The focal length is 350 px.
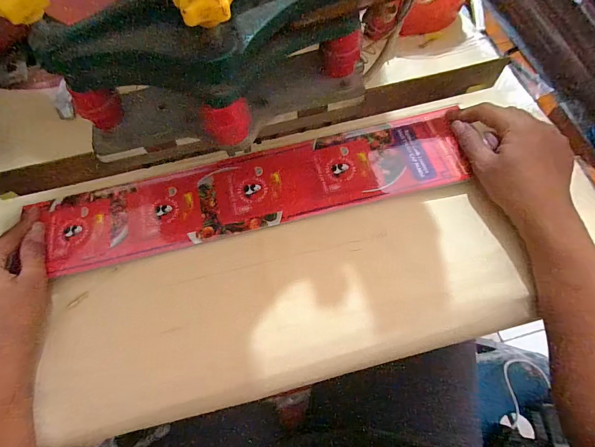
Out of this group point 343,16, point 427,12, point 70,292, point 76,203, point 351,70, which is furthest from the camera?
point 427,12

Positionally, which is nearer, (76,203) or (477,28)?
(76,203)

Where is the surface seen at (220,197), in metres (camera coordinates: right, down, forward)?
(-0.091, -0.030, 0.400)

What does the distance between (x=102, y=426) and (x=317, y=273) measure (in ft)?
0.905

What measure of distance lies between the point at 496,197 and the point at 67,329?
0.474m

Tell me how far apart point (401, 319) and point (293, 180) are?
0.628 feet

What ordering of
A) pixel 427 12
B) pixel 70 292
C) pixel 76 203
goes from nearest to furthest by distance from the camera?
pixel 70 292 → pixel 76 203 → pixel 427 12

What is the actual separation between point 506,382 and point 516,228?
41.9cm

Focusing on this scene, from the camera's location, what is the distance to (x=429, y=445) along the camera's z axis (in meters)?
0.471

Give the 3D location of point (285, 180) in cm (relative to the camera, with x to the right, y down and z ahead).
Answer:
(-1.6, -5.1, 41.1)

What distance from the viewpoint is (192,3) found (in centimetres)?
18.6

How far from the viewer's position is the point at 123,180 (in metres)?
0.418

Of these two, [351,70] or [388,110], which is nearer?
[351,70]

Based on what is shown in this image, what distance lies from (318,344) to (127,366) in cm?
20.6

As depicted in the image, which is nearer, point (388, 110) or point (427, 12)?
point (388, 110)

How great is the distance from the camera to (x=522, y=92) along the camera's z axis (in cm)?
45.5

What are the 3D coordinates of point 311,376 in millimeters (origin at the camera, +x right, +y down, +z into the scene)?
(13, 153, 348)

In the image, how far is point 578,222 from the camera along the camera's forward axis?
0.351m

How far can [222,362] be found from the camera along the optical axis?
0.358 m

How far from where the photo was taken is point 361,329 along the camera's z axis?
1.165 feet

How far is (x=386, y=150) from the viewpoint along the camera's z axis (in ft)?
1.398

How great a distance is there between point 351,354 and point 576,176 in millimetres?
340

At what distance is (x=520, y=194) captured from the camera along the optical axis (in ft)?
1.194
